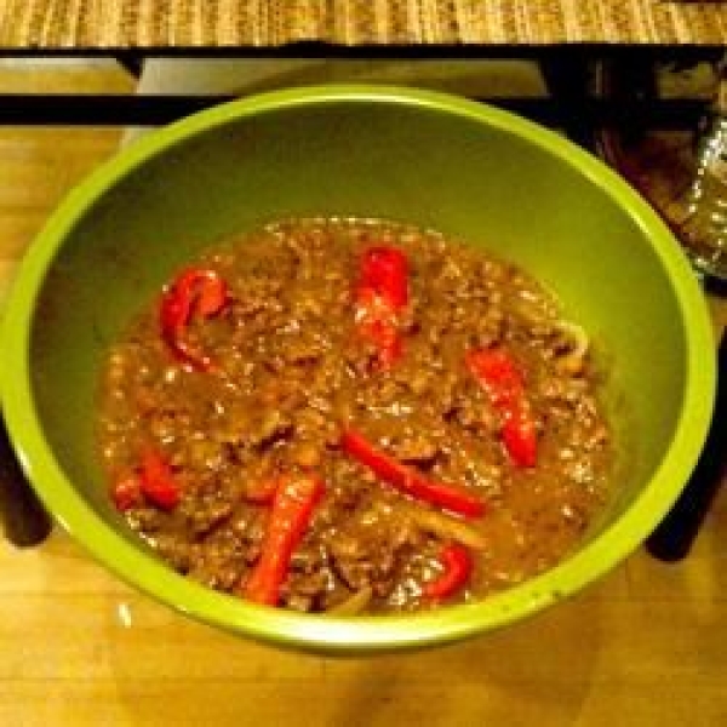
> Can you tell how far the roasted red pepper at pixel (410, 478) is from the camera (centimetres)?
approx. 83.2 centimetres
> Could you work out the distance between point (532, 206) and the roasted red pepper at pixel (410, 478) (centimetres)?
approx. 13.8 centimetres
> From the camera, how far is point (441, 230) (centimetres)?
approx. 91.8 centimetres
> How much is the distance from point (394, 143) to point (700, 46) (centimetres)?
approx. 13.2 centimetres
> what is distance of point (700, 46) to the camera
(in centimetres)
approx. 87.8 centimetres
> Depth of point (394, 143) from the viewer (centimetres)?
approx. 89.2 centimetres
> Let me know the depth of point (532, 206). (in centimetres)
approx. 89.5 centimetres
